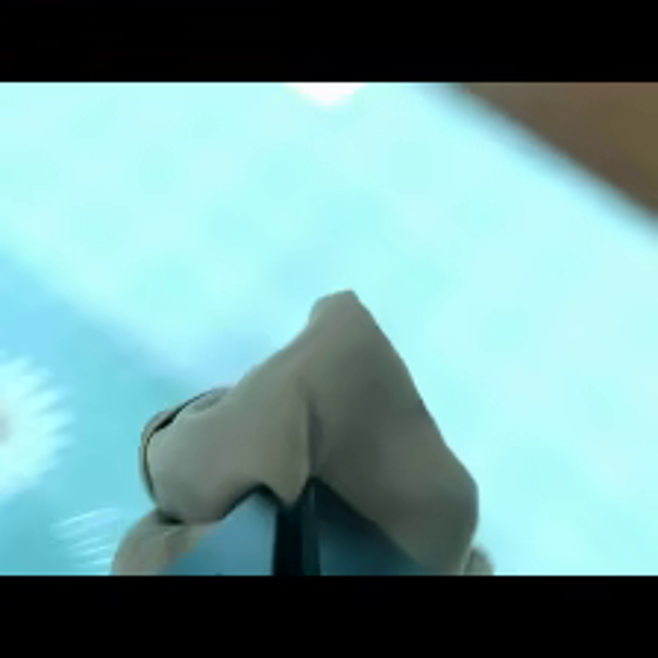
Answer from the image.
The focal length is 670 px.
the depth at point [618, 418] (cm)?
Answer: Approx. 50.8 cm.
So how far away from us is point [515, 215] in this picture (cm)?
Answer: Approx. 55.8 cm.
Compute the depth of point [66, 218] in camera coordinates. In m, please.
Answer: Approx. 0.575 m.
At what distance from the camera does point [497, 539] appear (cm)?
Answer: Approx. 48.7 cm.
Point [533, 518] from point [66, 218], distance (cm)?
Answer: Approx. 44.5 cm.
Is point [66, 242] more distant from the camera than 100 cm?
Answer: No.
